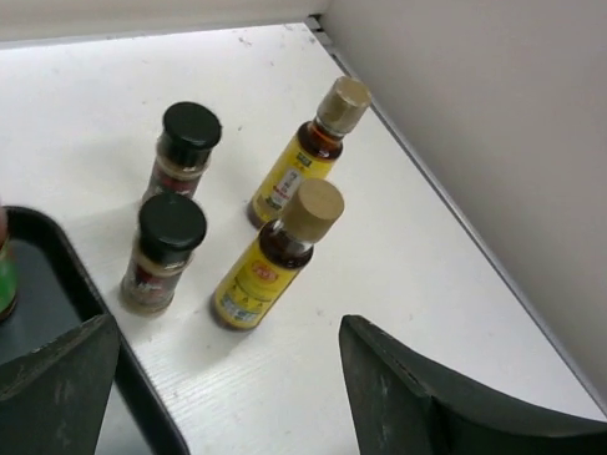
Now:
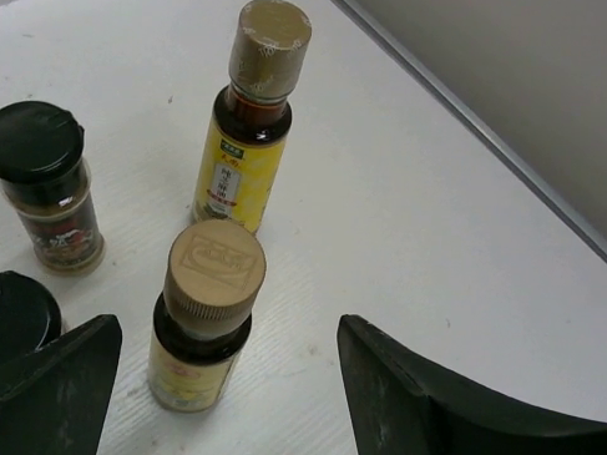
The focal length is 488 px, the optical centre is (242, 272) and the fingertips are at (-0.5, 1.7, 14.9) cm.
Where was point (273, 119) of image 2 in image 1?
[334, 146]
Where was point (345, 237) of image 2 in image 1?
[350, 246]
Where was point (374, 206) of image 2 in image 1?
[372, 230]
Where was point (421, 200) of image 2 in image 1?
[403, 232]
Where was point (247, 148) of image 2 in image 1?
[314, 161]
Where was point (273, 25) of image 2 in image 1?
[353, 92]
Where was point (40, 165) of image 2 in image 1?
[192, 138]
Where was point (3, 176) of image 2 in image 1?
[170, 134]
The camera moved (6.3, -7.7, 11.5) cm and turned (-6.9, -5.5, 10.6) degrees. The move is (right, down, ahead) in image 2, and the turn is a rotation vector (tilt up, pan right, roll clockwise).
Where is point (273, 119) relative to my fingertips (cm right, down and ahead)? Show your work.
In image 1: (334, 146)
Lens distortion: small
With the camera's turn undone = (334, 146) rotated by (6.9, 5.5, -10.6) degrees = (356, 57)
Parallax in x = 356 − 273 = 83 px
Pixels from centre = 356 − 242 = 114 px
Depth = (focal length × move right − pixels from centre × move ahead) ÷ parallax = (488 × 6.3 − 114 × 11.5) ÷ 83 = (3074.4 − 1311) ÷ 83 = 1763.4 ÷ 83 = 21.2 cm
Right of the camera = (x − centre x) × depth ÷ focal length = (273 − 242) × 21.2 ÷ 488 = 1.3 cm
Down from the camera = (y − centre y) × depth ÷ focal length = (119 − 272) × 21.2 ÷ 488 = -6.6 cm
From the fingertips = (right, down, depth) − fingertips = (1.3, -6.6, 21.2) − (-0.5, 1.7, 14.9) = (1.8, -8.3, 6.3) cm
Would the fingertips close on that exact spot? no
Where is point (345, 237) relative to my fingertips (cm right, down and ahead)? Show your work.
In image 1: (350, 246)
Lens distortion: small
With the camera's turn undone = (350, 246) rotated by (6.9, 5.5, -10.6) degrees = (390, 160)
Parallax in y = 160 − 237 = -77 px
Pixels from centre = 160 − 272 = -112 px
Depth = (focal length × move down − pixels from centre × move ahead) ÷ parallax = (488 × (-7.7) − (-112) × 11.5) ÷ (-77) = (-3757.6 − (-1288)) ÷ (-77) = -2469.6 ÷ (-77) = 32.1 cm
Right of the camera = (x − centre x) × depth ÷ focal length = (345 − 242) × 32.1 ÷ 488 = 6.8 cm
Down from the camera = (y − centre y) × depth ÷ focal length = (237 − 272) × 32.1 ÷ 488 = -2.3 cm
From the fingertips = (right, down, depth) − fingertips = (6.8, -2.3, 32.1) − (-0.5, 1.7, 14.9) = (7.3, -4.0, 17.2) cm
Would the fingertips close on that exact spot? no
